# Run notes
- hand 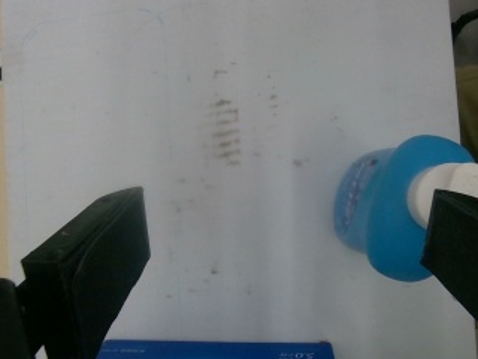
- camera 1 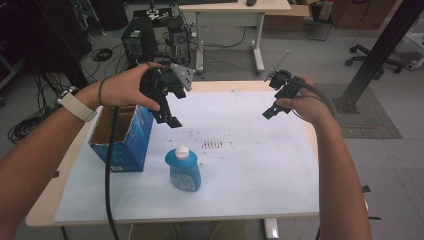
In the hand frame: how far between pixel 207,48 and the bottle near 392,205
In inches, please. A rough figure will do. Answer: 11 inches
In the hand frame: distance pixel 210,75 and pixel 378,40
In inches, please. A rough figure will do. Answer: 7 inches
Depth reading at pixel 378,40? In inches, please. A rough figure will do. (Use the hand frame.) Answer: 13 inches
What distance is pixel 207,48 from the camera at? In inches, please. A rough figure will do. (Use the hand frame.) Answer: 14 inches
